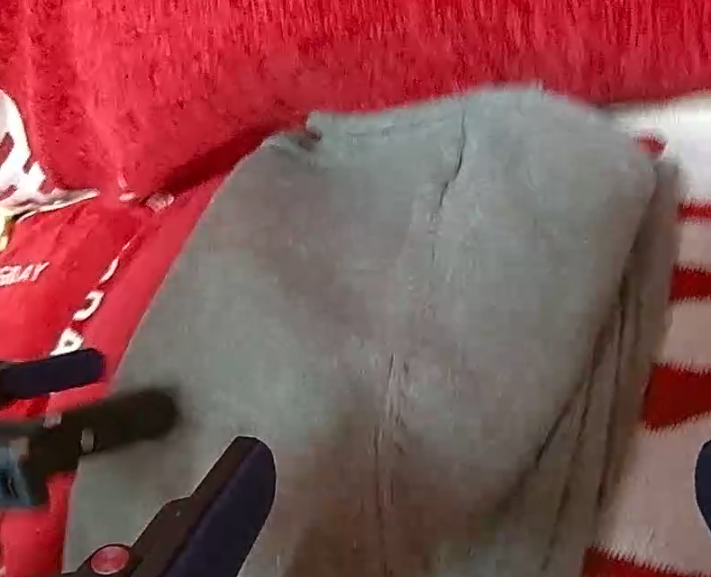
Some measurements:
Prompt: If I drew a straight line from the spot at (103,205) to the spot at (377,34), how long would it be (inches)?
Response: It comes to 18.0in.

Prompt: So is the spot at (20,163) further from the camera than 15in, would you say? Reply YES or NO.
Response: YES

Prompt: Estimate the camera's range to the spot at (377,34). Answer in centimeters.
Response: 22.3cm or so.

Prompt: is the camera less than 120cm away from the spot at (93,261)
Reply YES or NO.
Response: YES

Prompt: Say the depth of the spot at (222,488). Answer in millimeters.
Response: That's 100mm.

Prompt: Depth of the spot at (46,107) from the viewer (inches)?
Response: Somewhere near 17.1in.

